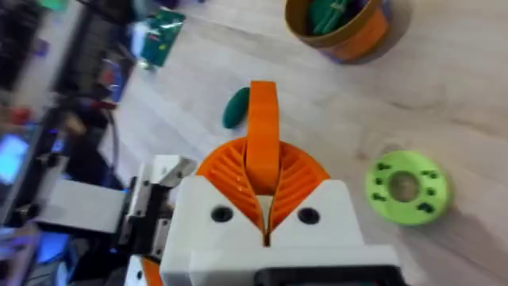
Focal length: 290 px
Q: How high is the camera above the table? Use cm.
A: 39.8 centimetres
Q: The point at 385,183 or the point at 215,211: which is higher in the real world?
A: The point at 215,211
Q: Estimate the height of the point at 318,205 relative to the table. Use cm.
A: 31.0 centimetres
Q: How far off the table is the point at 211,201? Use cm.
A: 33.2 centimetres
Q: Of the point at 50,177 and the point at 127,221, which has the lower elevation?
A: The point at 127,221
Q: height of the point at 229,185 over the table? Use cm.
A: 32.2 centimetres
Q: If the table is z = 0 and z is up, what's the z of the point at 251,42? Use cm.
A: 0.0 centimetres
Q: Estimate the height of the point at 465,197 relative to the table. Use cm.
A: 0.0 centimetres
